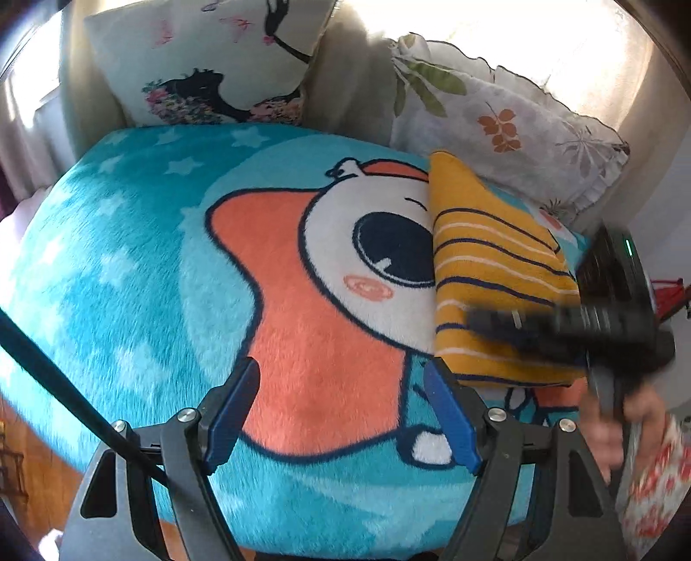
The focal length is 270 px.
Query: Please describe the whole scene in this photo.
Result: A bed is covered with a teal blanket showing a large cartoon character, with two printed pillows at the far end. A folded yellow striped cloth lies on the right side of the bed. Dark gripper jaws with blue pads reach in from the bottom, and a hand holds another dark device at the right.
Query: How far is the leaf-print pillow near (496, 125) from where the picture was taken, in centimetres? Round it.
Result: 28 cm
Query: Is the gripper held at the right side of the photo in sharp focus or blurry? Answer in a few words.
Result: It looks blurry.
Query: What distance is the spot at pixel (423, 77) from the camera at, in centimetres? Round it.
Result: 26 cm
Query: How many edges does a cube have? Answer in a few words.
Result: Twelve edges
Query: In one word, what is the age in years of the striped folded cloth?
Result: Unknown
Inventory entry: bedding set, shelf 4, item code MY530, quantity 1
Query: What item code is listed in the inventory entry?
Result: The item code listed is MY530.
